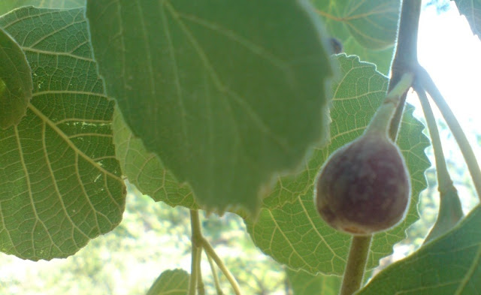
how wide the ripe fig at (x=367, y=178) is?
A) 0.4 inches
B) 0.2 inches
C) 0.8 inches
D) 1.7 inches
C
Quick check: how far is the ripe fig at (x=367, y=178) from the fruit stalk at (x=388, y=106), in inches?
0.7 inches
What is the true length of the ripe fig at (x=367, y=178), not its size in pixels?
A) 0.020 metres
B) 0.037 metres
B
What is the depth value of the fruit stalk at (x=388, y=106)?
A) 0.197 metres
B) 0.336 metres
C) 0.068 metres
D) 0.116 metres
A
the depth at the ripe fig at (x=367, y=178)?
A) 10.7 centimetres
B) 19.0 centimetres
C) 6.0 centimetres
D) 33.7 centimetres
B
